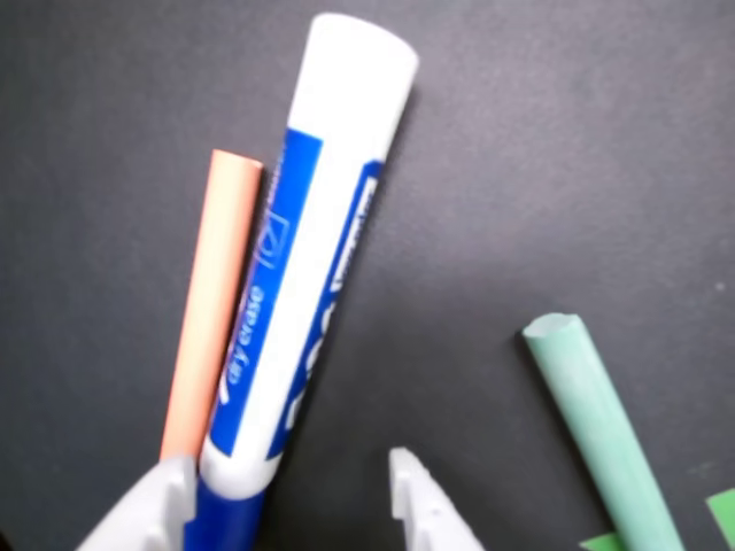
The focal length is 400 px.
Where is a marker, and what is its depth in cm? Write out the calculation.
Position in the image: (310, 287)
Edges: (248, 278), (335, 300)
Apparent size = √((335 - 248)² + (300 - 278)²) = 90 px
True size ≈ 1.6 cm
Depth = focal length · true size / apparent size = 400 · 1.6 / 90 = 7.1 cm
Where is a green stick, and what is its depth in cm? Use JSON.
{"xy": [592, 419], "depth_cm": 7.0}
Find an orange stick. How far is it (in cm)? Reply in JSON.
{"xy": [213, 310], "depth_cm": 8.9}
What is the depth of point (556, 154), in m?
0.071
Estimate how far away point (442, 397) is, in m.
0.085
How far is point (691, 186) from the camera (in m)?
0.067
